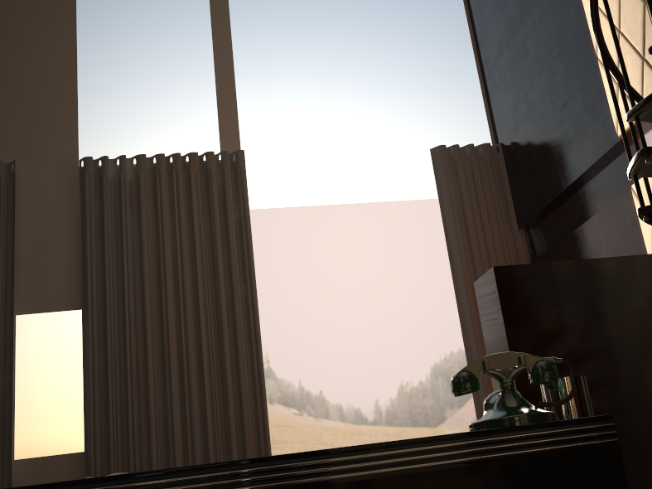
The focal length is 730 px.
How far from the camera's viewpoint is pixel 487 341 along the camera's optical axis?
3850mm

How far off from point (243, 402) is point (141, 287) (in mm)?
1198

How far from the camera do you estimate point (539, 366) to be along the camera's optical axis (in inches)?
49.6

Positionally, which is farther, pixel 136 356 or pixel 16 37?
pixel 16 37

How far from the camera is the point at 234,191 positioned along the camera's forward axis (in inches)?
241

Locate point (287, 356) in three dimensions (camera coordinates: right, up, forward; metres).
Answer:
(-0.34, -0.98, 6.43)

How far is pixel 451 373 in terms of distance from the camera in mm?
6577

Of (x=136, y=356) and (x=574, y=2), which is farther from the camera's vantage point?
(x=136, y=356)

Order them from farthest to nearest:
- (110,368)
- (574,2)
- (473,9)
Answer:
(473,9) > (110,368) > (574,2)

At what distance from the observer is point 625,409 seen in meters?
3.56

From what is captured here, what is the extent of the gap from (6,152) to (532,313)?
4474 mm

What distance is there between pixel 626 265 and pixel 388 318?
10.1 ft

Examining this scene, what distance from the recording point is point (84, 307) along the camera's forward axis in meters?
5.64

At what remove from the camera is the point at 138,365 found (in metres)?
5.56

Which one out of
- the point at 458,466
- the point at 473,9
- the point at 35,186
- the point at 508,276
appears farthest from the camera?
the point at 473,9

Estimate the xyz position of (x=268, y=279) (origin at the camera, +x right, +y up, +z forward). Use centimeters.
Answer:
(-51, -32, 663)

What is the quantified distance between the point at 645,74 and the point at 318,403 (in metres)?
3.69

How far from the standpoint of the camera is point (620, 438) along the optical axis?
3506mm

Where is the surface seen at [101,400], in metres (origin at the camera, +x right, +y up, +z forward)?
(-1.65, -1.15, 5.46)

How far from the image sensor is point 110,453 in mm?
5304

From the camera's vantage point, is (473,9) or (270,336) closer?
(270,336)

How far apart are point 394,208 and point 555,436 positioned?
19.5 feet

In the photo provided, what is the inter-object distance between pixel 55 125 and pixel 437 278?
3.59m
